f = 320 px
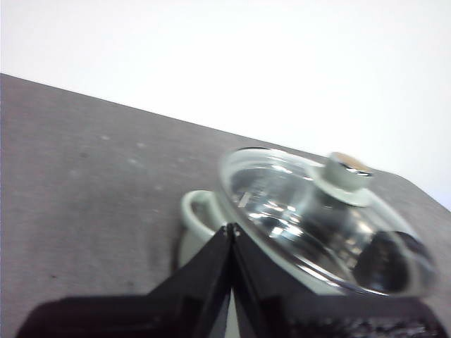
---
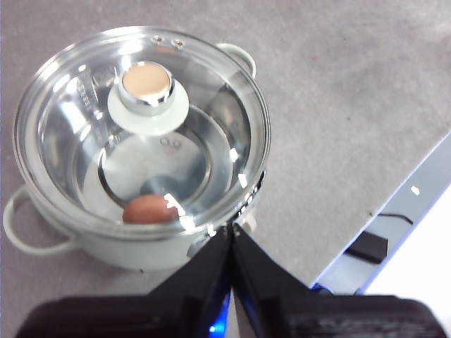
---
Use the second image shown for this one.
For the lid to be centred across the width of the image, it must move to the right.
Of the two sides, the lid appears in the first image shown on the right.
